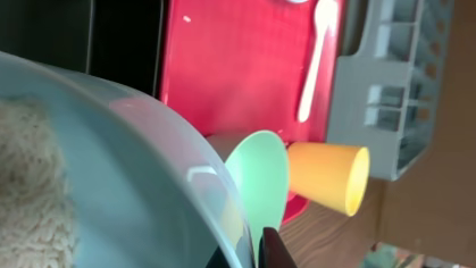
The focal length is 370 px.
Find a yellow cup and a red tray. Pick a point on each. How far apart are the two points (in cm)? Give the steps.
Yellow cup: pixel (328, 166), depth ≈ 38.2 cm
Red tray: pixel (240, 34), depth ≈ 31.1 cm
Difference across the image ≈ 15.0 cm
Depth difference = 38.2 - 31.1 = 7.1 cm
Total distance = √(difference across the image² + depth difference²) = √(15.0² + 7.1²) = 16.6 cm
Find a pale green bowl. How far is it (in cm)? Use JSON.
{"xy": [252, 153], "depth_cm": 31.3}
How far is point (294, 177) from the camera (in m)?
0.404
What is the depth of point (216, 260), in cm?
7.3
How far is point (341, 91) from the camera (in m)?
0.532
